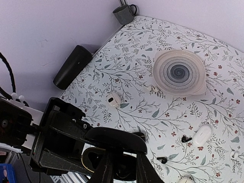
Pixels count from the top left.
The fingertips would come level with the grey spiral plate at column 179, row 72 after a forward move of 33.5 cm.
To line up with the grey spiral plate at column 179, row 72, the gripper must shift right.
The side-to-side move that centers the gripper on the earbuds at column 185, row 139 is 17.6 cm to the right.
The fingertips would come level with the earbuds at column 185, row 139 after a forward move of 16.7 cm.
